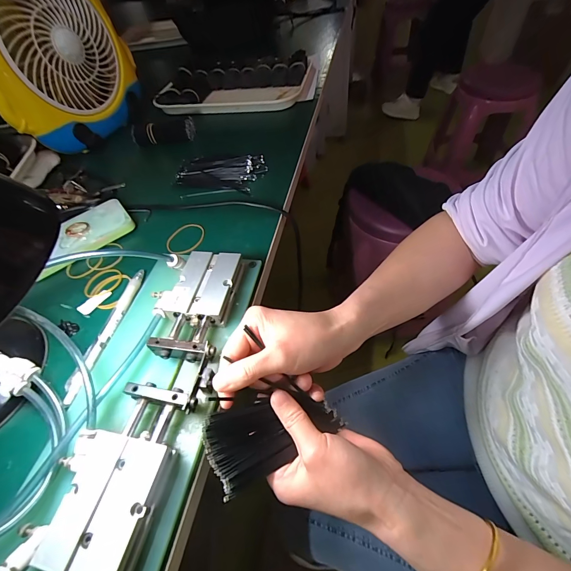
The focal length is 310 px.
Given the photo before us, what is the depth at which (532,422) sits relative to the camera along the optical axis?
25.4cm

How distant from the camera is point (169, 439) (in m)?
0.23

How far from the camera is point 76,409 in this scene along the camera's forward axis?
0.26 metres

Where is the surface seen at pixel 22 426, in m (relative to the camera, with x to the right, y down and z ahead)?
(-0.217, 0.116, 0.258)

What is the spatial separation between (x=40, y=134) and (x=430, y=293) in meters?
0.61

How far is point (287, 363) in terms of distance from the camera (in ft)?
0.74

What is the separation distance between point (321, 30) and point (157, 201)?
95.9 cm

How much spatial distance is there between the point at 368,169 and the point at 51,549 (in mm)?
783

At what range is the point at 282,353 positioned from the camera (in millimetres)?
226

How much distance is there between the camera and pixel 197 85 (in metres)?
0.65

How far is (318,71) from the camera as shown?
68.7 cm

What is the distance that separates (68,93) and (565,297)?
2.230 feet

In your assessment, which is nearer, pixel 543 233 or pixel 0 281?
pixel 0 281

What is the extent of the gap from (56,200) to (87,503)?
39.5cm

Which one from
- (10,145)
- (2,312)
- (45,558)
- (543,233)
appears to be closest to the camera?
(2,312)

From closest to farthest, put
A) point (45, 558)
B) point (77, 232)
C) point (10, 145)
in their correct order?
point (45, 558) < point (77, 232) < point (10, 145)

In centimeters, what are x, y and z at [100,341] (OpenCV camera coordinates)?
(-17.4, 5.2, 29.3)

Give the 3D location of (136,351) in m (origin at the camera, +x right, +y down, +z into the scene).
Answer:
(-0.128, 0.057, 0.268)

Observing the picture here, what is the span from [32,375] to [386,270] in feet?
1.04

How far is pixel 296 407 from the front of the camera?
0.24 metres

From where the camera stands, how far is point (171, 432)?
235 mm

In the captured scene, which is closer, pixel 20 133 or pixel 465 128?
pixel 20 133

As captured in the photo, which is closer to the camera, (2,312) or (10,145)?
(2,312)
